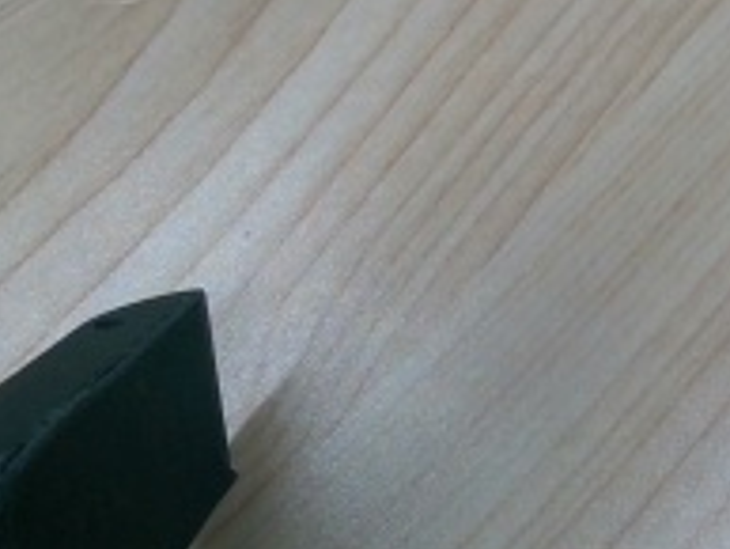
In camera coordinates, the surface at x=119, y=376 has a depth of 78 mm.
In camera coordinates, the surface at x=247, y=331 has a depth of 111 mm.
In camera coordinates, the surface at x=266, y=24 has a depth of 136 mm.
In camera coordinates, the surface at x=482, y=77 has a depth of 124 mm.
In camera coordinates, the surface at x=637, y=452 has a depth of 94 mm.
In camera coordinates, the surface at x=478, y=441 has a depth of 98 mm.
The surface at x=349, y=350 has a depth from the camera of 107 mm.
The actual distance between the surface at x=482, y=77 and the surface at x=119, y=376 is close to 72 mm.
